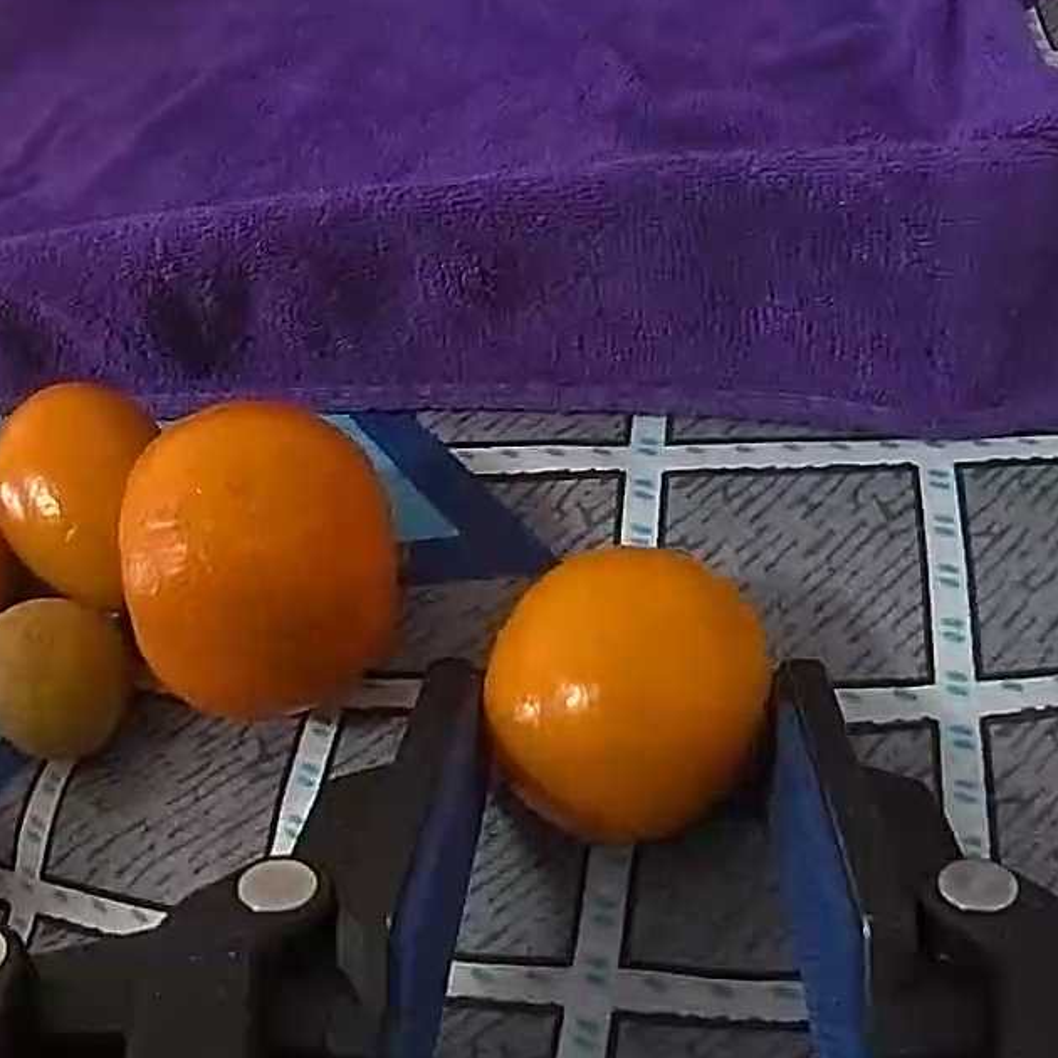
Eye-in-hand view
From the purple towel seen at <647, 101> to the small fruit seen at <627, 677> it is 14 centimetres.
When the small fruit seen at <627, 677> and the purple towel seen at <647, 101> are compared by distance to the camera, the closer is the small fruit.
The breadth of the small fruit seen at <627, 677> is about 3 centimetres.
